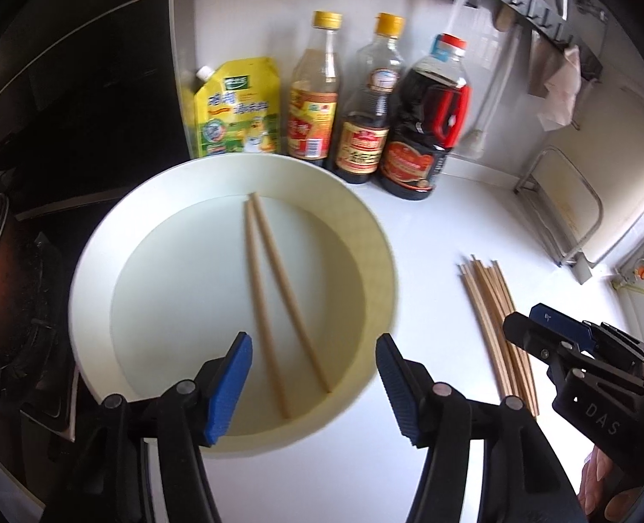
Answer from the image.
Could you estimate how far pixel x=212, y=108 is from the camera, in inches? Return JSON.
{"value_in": 12.2}
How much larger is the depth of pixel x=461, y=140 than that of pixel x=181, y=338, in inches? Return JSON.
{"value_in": 8.2}
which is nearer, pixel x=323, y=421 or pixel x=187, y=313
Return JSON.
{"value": "pixel x=323, y=421"}
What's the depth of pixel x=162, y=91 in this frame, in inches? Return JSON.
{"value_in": 8.8}
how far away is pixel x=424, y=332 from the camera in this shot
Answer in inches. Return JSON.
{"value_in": 10.3}
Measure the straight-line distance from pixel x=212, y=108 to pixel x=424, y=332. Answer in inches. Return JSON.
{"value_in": 16.0}
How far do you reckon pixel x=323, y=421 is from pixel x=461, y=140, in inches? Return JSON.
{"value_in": 19.8}
